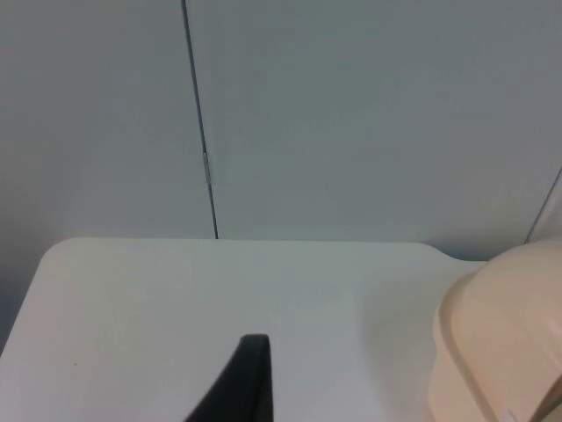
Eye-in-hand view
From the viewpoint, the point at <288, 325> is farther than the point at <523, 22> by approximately 13.8cm.
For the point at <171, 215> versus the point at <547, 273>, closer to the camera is the point at <547, 273>.
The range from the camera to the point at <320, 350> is 59.6cm.
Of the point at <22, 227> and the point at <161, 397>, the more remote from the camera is the point at <22, 227>.
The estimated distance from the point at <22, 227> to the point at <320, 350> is 40.7cm.
